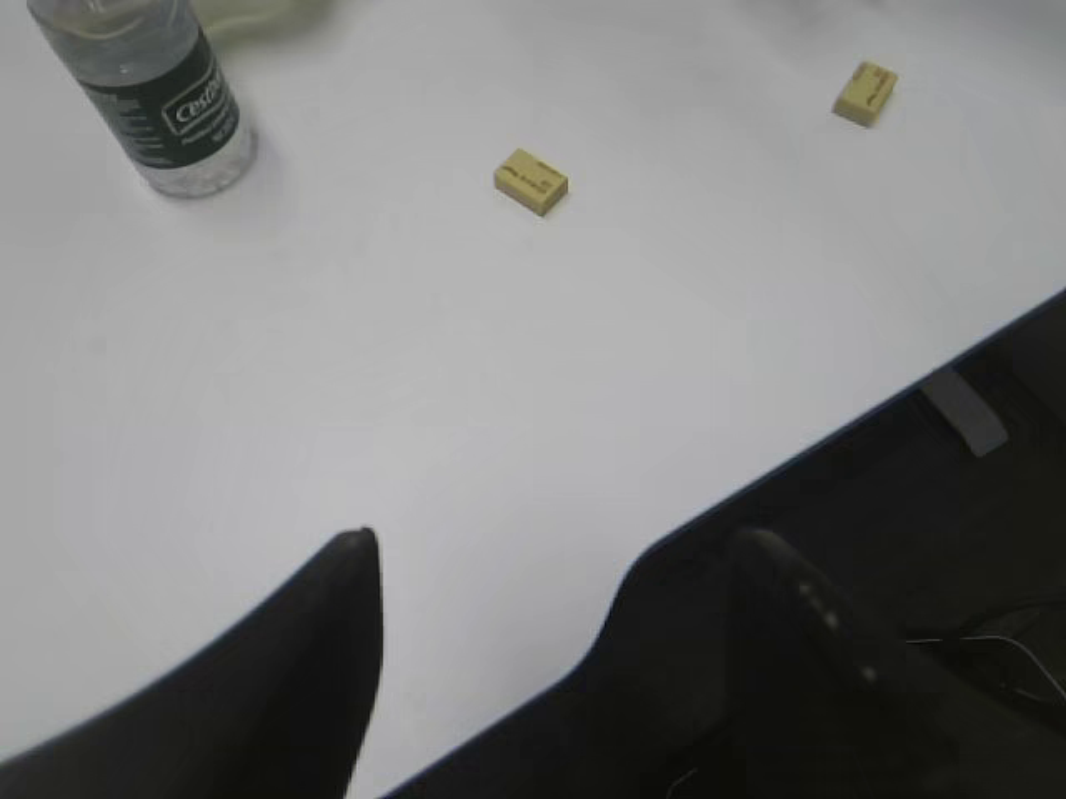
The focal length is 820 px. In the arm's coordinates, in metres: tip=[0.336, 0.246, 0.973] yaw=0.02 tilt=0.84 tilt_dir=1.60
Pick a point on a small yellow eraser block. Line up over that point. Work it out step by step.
Small yellow eraser block: pixel (527, 178)
Spot straight below the gripper: (545, 770)
Error right in the image ≈ -0.009 m
Error up in the image ≈ 0.243 m
Image right, in the arm's axes = (cos(yaw), sin(yaw)) = (cos(0.02), sin(0.02)) = (1.000, 0.020)
Image up, in the arm's axes = (-sin(yaw), cos(yaw)) = (-0.020, 1.000)
Move = error right · image right + error up · image up = -0.009 · (1.000, 0.020) + 0.243 · (-0.020, 1.000) = (-0.014, 0.243) m
Goal = tip + move = (0.336, 0.246) + (-0.014, 0.243) = (0.322, 0.489) m
Distance to move = √((-0.014)² + 0.243²) = 0.243 m
Lined up to begin with (within 0.02 m)? 0.243 ≥ 0.02, so no
